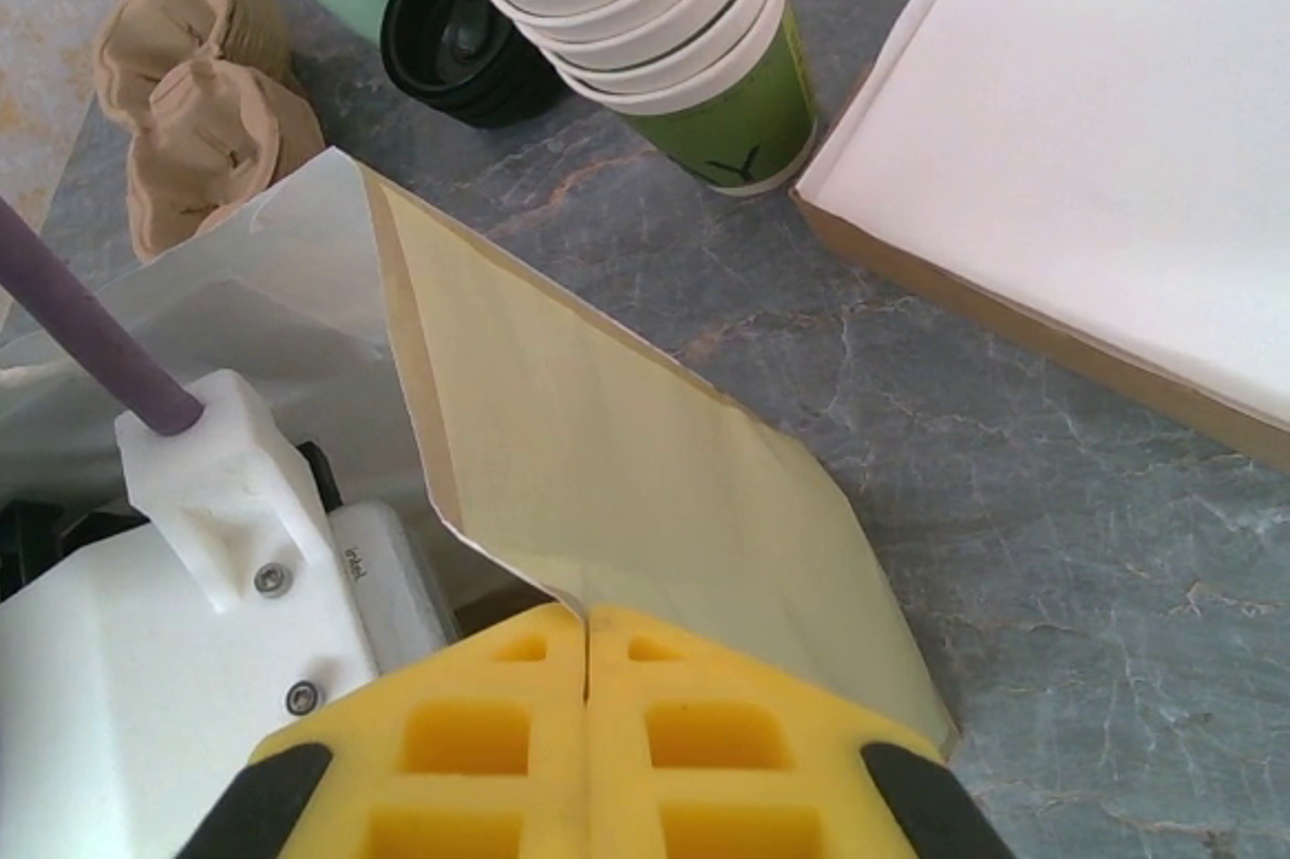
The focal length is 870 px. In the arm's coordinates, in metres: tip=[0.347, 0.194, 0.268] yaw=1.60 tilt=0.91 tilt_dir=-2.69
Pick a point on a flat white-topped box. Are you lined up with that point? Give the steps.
Flat white-topped box: at (1114, 131)
Going straight down, the gripper lands at: (917, 639)
Gap right in the image: about 0.086 m
Gap up in the image: about 0.156 m
Image right, in the arm's axes = (cos(yaw), sin(yaw)) = (cos(1.60), sin(1.60)) = (-0.029, 1.000)
Image up, in the arm's axes = (-sin(yaw), cos(yaw)) = (-1.000, -0.029)
Move = gap right * image right + gap up * image up = 0.086 * (-0.029, 1.000) + 0.156 * (-1.000, -0.029) = (-0.158, 0.081) m
Goal = tip + move = (0.347, 0.194) + (-0.158, 0.081) = (0.189, 0.275) m
Length of the move = sqrt((-0.158)^2 + 0.081^2) = 0.178 m
Lined up (within 0.02 m)? 0.178 >= 0.02, so no
